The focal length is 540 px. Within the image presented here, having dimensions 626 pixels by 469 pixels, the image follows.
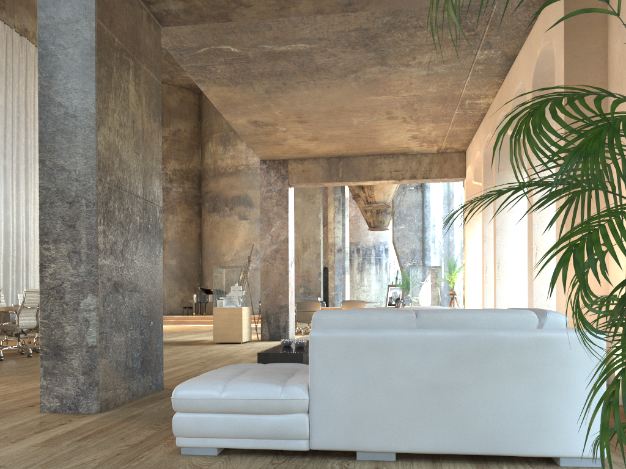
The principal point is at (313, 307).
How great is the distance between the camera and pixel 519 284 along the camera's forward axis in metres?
8.02

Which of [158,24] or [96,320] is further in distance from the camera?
[158,24]

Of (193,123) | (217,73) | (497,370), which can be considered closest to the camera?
(497,370)

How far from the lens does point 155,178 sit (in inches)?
185

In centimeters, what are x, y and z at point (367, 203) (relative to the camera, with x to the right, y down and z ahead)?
(158, -302, 1570)

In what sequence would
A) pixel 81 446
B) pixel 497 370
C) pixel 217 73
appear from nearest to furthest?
pixel 497 370 < pixel 81 446 < pixel 217 73

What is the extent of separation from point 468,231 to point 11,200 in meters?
12.4

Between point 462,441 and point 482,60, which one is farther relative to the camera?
point 482,60

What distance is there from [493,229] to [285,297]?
15.4 feet

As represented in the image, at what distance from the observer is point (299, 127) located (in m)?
9.36

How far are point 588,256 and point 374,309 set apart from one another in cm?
143

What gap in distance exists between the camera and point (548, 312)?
2.60 metres

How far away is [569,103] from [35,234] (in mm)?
17284

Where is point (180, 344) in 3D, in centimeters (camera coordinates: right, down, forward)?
(-262, 74, 1065)

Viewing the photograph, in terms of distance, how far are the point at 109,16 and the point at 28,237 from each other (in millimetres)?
13765

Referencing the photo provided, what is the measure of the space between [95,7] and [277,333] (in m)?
8.14

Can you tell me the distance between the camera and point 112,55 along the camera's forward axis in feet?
13.0

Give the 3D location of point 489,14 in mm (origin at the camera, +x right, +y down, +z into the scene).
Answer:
(1889, -3133, 5756)

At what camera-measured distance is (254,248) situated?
2526 centimetres

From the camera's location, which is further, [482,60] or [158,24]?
[482,60]

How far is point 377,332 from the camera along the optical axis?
255 centimetres

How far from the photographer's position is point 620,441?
118cm

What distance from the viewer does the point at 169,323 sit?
23.1 meters
